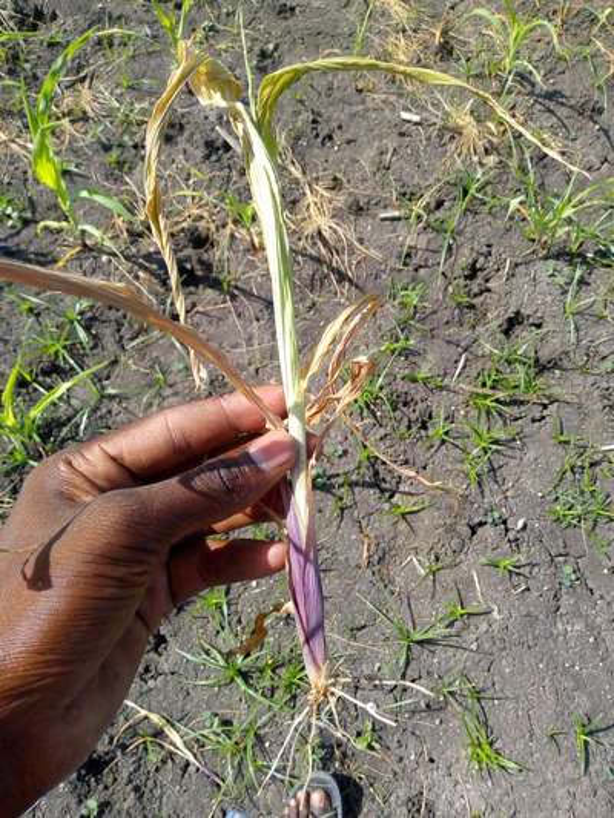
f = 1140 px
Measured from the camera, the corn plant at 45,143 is 1.79 meters away.
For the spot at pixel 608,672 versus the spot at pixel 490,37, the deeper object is the spot at pixel 490,37.
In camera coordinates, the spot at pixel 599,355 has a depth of 1.95 meters.
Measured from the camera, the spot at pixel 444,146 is 2.10 meters away.
